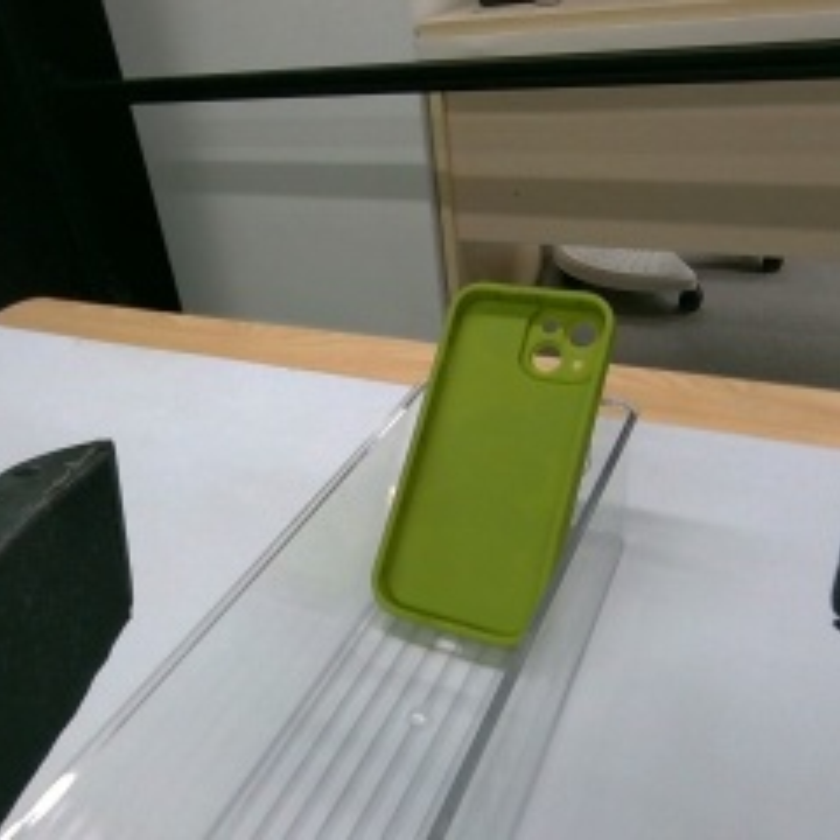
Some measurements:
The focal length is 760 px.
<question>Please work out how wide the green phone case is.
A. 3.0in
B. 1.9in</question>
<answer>A. 3.0in</answer>
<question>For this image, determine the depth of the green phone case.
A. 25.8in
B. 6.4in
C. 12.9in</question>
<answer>C. 12.9in</answer>
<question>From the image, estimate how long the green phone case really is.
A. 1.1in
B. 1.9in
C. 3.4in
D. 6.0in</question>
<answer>D. 6.0in</answer>
